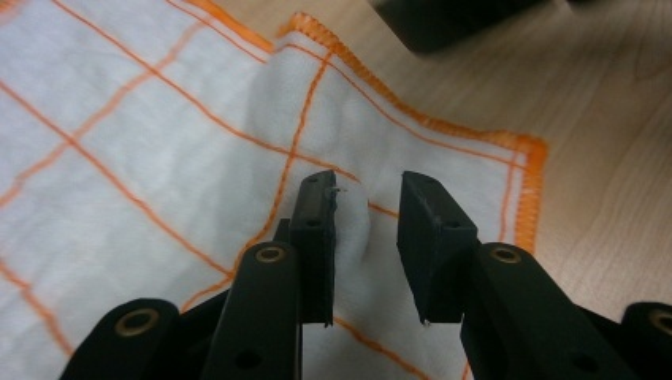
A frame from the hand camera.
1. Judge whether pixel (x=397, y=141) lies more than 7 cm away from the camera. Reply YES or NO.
YES.
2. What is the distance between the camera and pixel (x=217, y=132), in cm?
Around 14.1 cm.
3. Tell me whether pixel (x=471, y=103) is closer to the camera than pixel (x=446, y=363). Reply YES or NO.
NO.
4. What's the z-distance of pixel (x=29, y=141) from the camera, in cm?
Around 14.3 cm.
